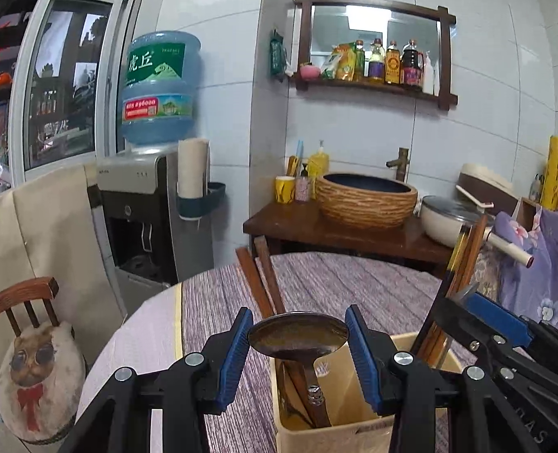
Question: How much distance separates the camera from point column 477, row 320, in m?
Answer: About 0.091 metres

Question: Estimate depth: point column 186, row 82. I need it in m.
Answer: About 0.664 metres

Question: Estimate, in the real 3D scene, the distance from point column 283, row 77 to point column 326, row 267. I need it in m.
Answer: About 0.729 metres

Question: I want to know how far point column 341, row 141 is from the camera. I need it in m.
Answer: About 1.077 metres

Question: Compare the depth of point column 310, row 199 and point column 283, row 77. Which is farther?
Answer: Point column 310, row 199

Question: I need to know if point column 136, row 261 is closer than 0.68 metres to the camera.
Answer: No

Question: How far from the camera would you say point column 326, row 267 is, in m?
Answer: About 0.568 metres

